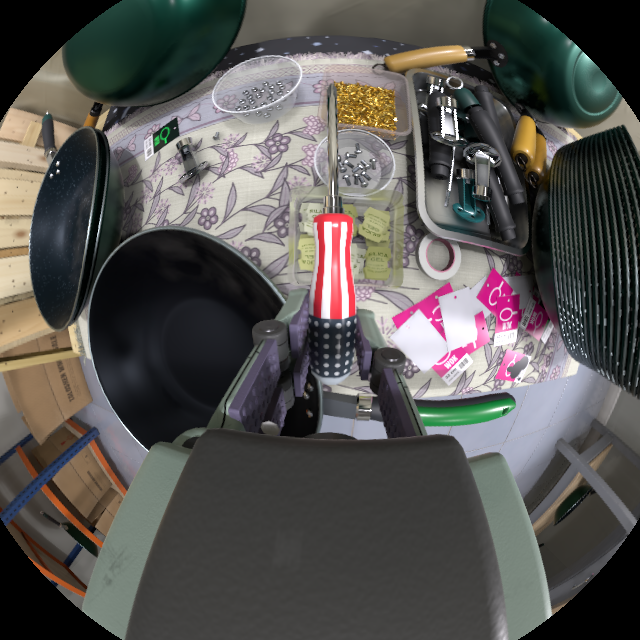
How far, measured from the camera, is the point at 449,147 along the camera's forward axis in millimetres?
174

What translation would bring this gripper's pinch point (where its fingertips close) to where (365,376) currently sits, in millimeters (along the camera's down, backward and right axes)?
(19, 25, 15)

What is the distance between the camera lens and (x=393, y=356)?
9.5 centimetres

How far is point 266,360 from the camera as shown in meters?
0.076

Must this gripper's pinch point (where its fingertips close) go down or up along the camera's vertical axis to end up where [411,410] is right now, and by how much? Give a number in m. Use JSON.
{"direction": "down", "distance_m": 0.022}

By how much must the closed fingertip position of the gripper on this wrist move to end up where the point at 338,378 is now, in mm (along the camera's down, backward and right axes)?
(27, -4, 4)

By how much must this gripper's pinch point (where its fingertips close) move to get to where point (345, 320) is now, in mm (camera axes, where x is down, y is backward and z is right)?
(-9, 9, 7)

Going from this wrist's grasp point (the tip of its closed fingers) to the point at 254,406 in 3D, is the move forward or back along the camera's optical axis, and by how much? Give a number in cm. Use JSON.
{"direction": "back", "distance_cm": 6.9}

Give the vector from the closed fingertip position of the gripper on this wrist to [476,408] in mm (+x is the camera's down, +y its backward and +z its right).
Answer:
(69, -23, 131)

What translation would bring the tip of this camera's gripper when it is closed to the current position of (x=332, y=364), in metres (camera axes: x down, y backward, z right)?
(0.017, 0.002, 0.000)

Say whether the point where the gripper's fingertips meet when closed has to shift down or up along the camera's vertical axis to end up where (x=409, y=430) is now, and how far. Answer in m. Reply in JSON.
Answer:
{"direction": "down", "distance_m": 0.026}

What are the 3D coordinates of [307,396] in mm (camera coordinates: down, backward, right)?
(71, -204, -12)

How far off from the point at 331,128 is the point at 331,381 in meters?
0.150

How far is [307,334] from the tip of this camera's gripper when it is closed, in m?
0.017

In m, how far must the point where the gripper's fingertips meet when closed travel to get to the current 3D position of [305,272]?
0.132

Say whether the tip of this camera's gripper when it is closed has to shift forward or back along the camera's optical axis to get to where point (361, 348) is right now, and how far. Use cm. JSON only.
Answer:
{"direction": "back", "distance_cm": 2.3}

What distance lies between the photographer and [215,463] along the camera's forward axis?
0.70 inches

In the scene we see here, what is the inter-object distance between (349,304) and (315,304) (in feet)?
0.061

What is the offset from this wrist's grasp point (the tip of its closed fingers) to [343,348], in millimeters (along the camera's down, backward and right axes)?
(7, 4, 6)

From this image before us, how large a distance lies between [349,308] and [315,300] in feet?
0.062
